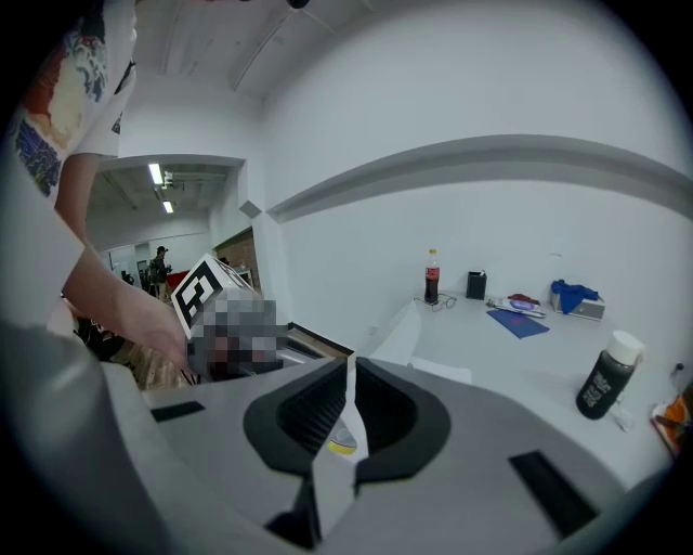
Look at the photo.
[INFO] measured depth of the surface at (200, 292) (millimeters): 125
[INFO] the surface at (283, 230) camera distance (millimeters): 1837
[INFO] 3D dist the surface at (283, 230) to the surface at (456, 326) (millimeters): 1911
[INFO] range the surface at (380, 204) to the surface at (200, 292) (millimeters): 1081
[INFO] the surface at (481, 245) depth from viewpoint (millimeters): 702
